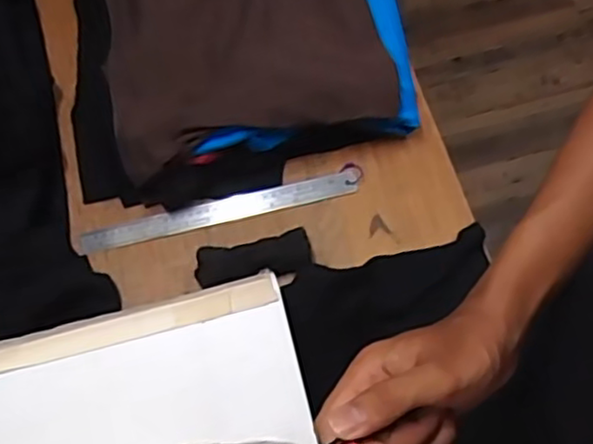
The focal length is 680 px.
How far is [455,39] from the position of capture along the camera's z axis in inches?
71.17

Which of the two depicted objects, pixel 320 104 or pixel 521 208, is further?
pixel 521 208

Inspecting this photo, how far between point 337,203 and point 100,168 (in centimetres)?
29.1

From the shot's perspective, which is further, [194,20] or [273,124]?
[194,20]

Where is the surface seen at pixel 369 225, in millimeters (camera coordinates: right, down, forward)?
(87, 3, 777)

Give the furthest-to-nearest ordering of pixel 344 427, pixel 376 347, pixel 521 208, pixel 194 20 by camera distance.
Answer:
1. pixel 521 208
2. pixel 194 20
3. pixel 376 347
4. pixel 344 427

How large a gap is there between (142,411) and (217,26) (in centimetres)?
48.5

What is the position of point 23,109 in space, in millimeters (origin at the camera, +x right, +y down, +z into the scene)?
(-296, -125, 770)

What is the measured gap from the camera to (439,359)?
14.55 inches

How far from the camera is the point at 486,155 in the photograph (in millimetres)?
1652

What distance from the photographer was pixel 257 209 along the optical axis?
0.792m

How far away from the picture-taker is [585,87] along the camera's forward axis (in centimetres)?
172.0

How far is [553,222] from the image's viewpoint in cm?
42.3

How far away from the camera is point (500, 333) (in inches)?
15.43

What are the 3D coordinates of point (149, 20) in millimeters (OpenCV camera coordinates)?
(-179, -251, 853)

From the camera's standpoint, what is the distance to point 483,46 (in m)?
1.806

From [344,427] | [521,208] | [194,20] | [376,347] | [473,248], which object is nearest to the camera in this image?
[344,427]

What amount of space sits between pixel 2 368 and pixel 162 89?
1.178 feet

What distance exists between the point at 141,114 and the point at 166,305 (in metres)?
0.275

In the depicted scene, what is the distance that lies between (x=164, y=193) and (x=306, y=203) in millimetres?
163

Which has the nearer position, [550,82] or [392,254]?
[392,254]

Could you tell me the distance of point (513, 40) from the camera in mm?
1808

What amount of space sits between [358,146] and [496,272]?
430 mm
